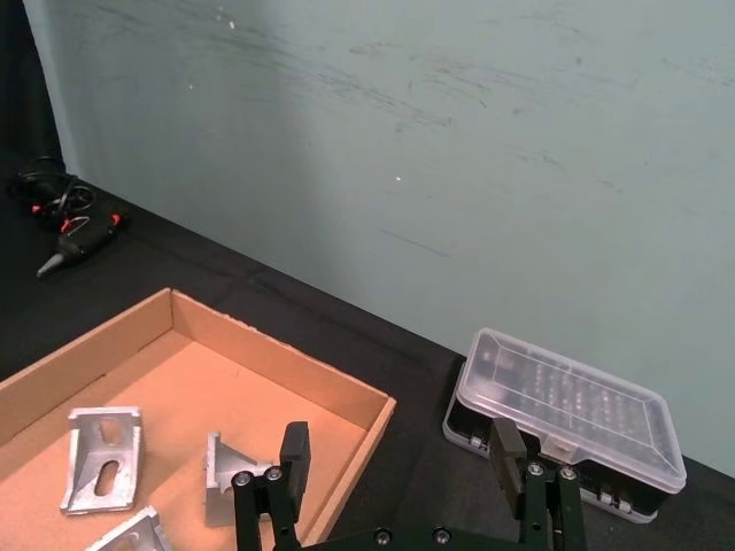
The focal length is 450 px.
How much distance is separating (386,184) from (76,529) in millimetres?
552

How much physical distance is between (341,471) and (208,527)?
0.287 ft

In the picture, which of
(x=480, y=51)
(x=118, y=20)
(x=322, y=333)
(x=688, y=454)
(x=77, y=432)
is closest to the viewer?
(x=77, y=432)

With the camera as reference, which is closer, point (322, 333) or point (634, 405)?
point (634, 405)

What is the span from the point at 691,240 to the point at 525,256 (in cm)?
19.2

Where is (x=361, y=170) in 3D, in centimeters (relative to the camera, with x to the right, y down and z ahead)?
(-0.8, -16.2, 69.0)

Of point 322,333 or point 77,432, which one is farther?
point 322,333

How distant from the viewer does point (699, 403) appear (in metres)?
0.606

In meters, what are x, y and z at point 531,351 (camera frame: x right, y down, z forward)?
(0.134, 0.062, 0.368)

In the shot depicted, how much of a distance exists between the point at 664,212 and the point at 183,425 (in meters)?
0.556

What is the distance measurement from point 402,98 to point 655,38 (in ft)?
0.959

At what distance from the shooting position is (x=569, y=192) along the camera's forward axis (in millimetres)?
570

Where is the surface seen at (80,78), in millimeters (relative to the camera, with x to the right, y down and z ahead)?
(-563, -391, 883)

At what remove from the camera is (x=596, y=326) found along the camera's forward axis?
0.626 m

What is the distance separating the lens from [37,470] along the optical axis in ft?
0.847

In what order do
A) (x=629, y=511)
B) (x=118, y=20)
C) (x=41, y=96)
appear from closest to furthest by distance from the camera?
(x=629, y=511)
(x=118, y=20)
(x=41, y=96)

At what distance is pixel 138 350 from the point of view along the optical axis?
0.345 m

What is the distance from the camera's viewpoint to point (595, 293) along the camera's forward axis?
1.993 ft

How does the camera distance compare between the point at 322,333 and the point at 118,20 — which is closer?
the point at 322,333

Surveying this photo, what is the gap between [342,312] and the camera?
1.442 ft

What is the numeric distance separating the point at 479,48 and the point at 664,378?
19.75 inches

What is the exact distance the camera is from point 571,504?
0.124 metres

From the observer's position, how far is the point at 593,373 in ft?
1.180
